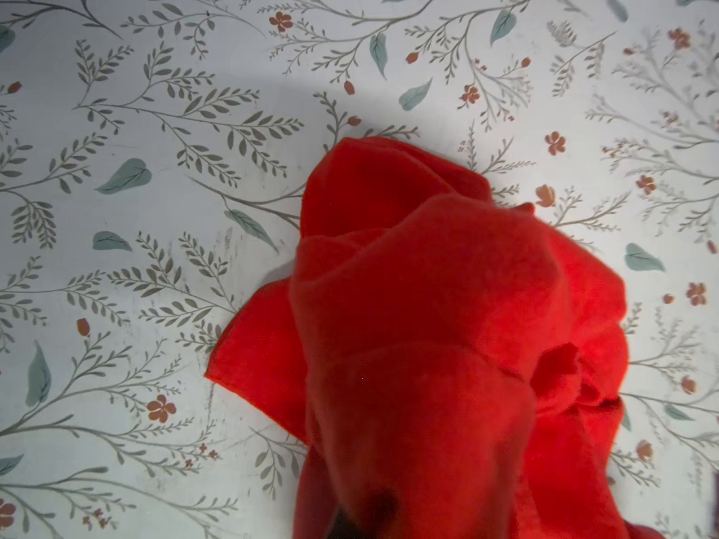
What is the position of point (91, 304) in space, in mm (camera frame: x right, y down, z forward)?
(-156, 19, 191)

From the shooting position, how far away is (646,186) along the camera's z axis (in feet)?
0.676

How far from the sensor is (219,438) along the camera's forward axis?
18.2cm

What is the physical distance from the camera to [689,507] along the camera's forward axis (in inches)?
6.96

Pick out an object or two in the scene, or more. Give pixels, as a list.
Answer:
- cloth (419, 327)

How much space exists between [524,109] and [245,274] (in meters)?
0.223

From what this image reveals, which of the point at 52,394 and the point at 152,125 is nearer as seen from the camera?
the point at 52,394

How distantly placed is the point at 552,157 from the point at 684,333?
14.7 cm

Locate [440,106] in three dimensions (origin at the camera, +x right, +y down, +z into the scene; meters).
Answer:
(0.059, -0.109, 0.212)

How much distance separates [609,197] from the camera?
0.671 feet

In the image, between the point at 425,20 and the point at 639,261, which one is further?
the point at 425,20

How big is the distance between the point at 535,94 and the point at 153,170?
0.879 ft

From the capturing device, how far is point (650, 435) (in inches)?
7.19

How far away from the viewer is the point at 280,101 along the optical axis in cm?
21.1

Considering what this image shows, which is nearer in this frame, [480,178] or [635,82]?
[480,178]

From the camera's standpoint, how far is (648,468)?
18.0 centimetres

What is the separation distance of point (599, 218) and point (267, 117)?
24.0 cm

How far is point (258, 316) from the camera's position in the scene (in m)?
0.183
